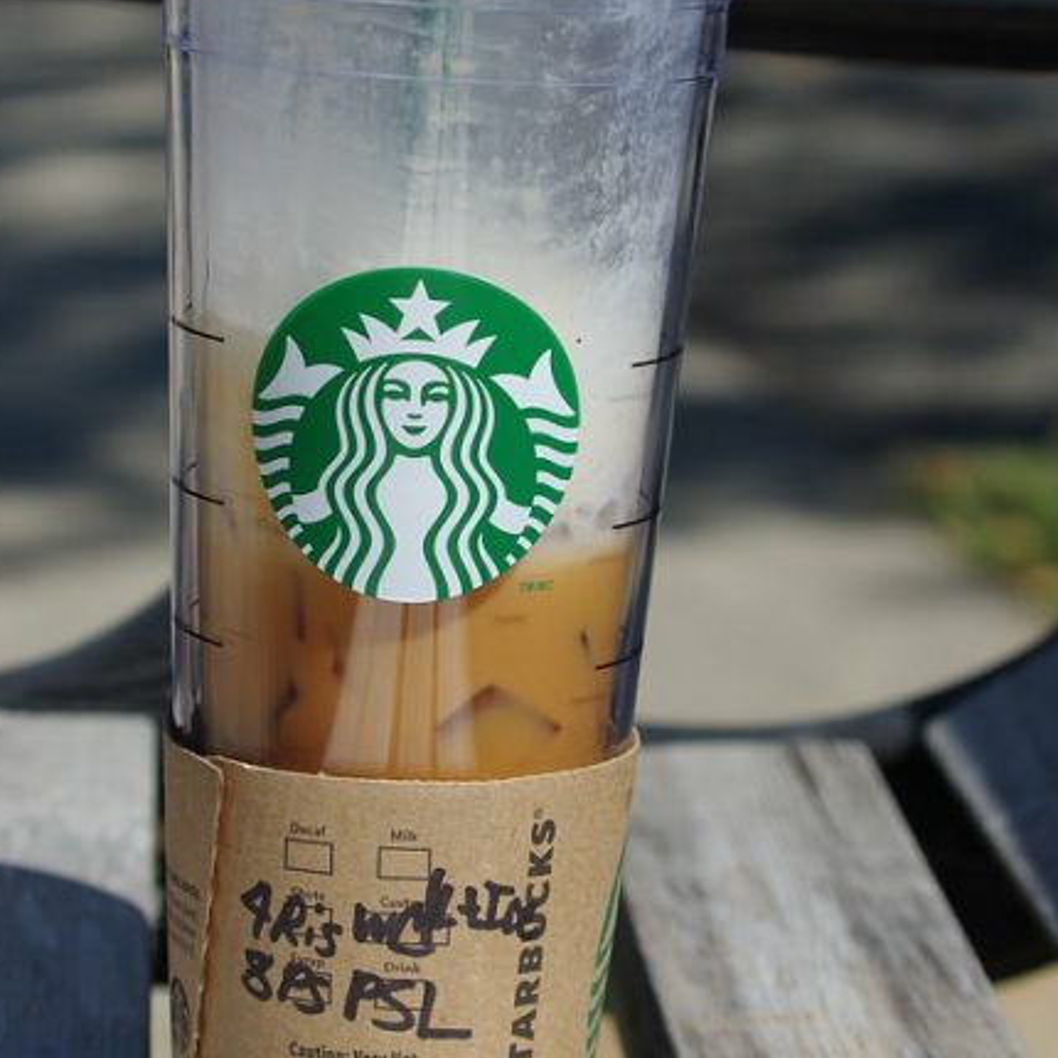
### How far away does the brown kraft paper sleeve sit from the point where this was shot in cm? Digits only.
74.3

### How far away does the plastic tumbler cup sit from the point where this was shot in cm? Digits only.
71.6

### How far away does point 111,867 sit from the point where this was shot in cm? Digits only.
88.0

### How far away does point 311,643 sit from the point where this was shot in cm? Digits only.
73.8

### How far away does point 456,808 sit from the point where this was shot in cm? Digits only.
73.8

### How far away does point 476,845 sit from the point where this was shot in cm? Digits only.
74.1

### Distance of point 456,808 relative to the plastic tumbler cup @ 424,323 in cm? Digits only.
8.2

